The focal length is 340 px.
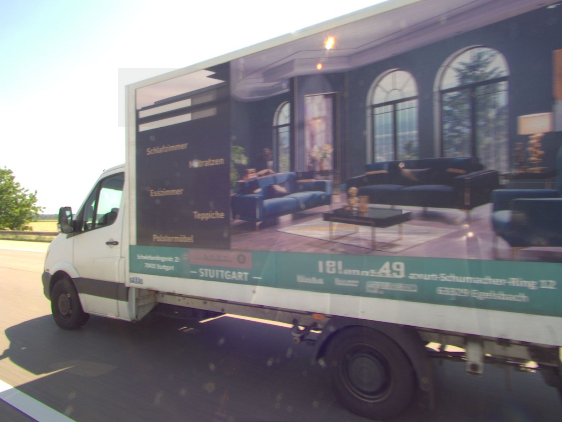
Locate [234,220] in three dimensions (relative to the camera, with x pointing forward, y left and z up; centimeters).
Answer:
(311, 42, -8)

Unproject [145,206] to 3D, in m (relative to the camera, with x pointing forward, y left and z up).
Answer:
(4.02, 1.60, 0.04)

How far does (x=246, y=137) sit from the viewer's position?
306 centimetres

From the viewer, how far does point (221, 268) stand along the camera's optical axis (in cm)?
318

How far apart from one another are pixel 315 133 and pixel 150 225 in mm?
2408

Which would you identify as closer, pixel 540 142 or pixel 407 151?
pixel 540 142

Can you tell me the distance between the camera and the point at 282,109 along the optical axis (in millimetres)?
2896

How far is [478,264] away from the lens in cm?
216

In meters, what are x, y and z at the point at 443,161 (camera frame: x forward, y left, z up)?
(2.28, -1.06, 0.31)

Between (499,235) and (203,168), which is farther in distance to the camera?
(203,168)

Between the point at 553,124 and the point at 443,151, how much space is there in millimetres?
579

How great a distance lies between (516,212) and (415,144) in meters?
0.72

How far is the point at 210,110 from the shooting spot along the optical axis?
10.8 feet

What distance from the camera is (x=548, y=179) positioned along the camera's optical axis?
2.02m

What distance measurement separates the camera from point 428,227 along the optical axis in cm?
233

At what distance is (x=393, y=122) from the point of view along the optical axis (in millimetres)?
2463

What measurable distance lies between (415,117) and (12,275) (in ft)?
36.9

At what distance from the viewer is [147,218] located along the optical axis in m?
4.08

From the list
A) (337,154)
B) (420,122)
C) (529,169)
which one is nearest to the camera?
(529,169)

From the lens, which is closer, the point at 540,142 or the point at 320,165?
the point at 540,142

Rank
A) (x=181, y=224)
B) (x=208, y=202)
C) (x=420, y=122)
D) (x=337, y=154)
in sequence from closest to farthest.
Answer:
1. (x=420, y=122)
2. (x=337, y=154)
3. (x=208, y=202)
4. (x=181, y=224)

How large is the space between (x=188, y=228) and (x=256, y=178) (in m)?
0.94

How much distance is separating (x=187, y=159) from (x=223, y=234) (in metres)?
0.84
